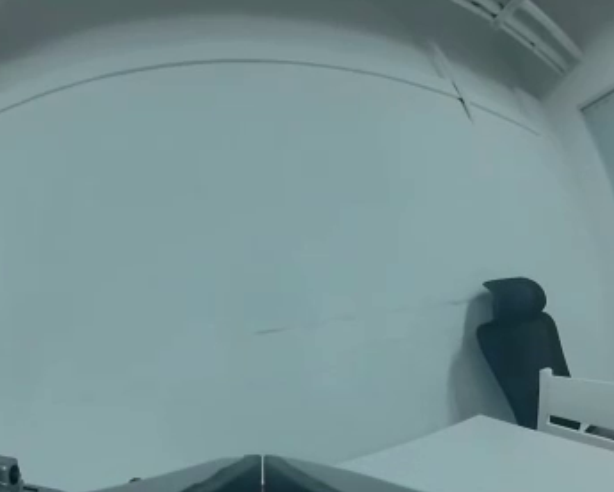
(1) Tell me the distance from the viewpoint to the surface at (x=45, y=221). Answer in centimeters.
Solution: 64.9 centimeters
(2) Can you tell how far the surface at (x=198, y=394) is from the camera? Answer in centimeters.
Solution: 62.0 centimeters
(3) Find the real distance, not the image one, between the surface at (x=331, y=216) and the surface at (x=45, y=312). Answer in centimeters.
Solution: 95.6 centimeters
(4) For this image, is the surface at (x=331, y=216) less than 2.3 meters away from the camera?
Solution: yes
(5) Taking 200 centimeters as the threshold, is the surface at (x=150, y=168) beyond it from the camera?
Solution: no
